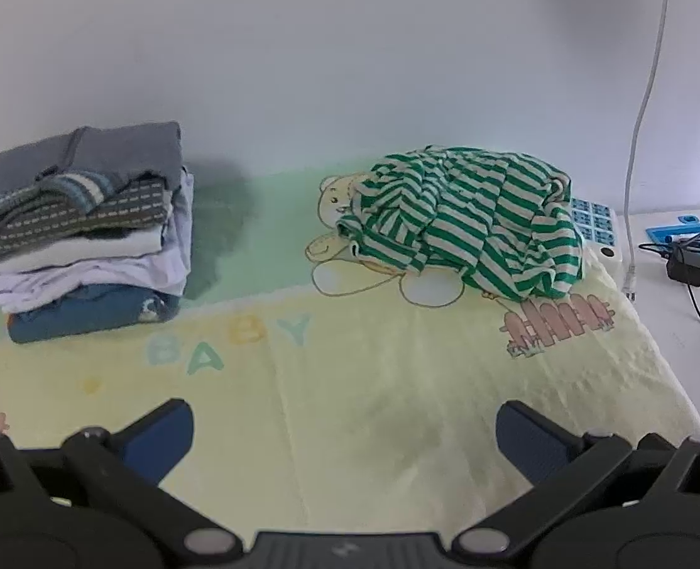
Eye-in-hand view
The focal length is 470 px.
Q: i need the depth for the spot at pixel 458,507
No need to be exact.
A: 30cm
Q: i need the depth for the spot at pixel 621,52
No need to be exact.
A: 57cm
Q: i need the depth for the spot at pixel 474,331
No need to be exact.
A: 42cm
Q: i need the depth for the spot at pixel 28,197
No need to be exact.
A: 36cm
Q: i need the depth for the spot at pixel 555,407
No need to be exact.
A: 35cm
Q: i need the depth for the spot at pixel 190,305
No need to be exact.
A: 47cm
Q: is the spot at pixel 244,446 further away than 20cm from cam
True or false?
A: true
